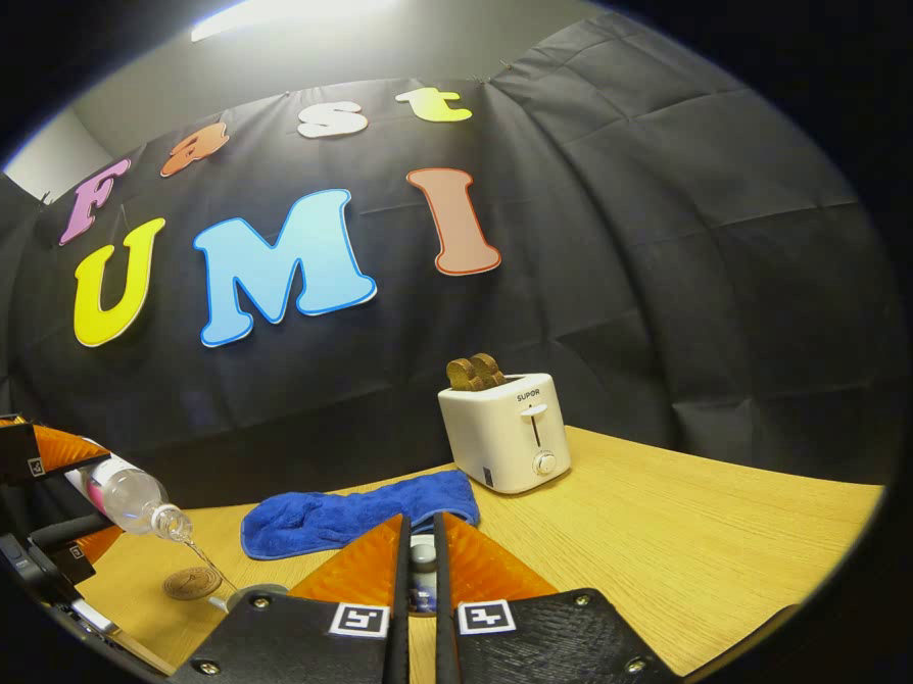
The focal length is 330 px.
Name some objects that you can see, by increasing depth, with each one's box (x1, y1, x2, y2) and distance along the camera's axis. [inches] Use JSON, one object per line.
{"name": "white toaster", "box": [438, 374, 571, 494], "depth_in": 16.0}
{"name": "blue towel", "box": [241, 470, 479, 559], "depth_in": 16.3}
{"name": "blue letter M", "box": [194, 189, 377, 347], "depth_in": 25.1}

